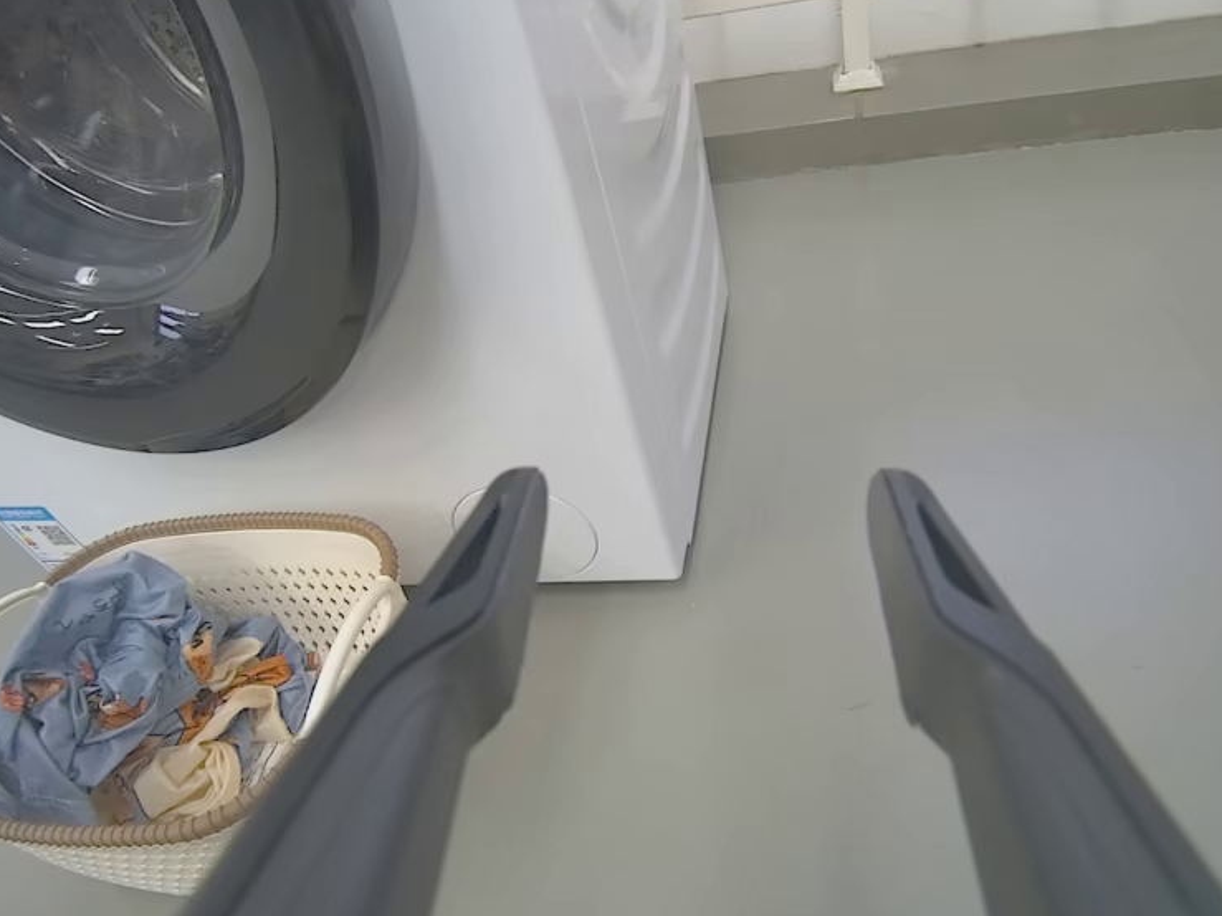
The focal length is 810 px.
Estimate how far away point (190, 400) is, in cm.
46.6
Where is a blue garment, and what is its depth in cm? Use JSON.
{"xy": [96, 682], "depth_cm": 48.8}
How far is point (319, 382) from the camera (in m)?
0.437
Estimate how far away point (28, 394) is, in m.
0.491
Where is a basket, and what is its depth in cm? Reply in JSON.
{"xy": [295, 566], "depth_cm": 56.5}
